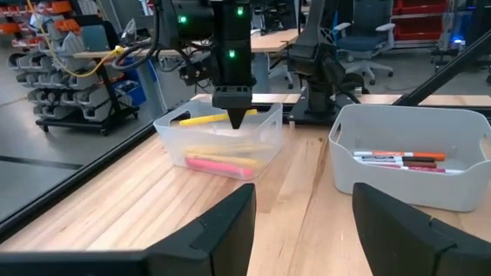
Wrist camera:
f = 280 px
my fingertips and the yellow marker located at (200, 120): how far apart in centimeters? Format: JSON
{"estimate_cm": 44.2}
